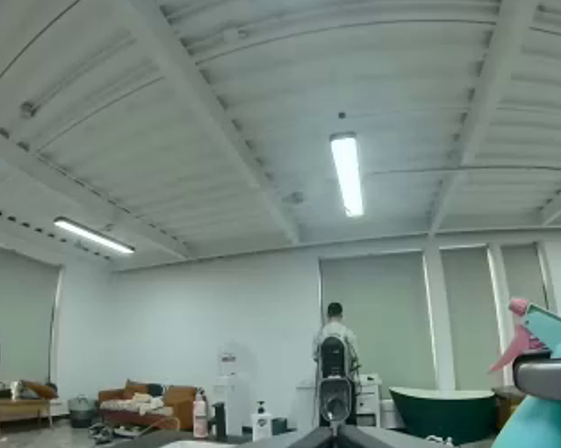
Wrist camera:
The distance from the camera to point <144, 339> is 416 centimetres.
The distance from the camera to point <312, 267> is 385 centimetres.
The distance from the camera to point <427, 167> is 249 centimetres.
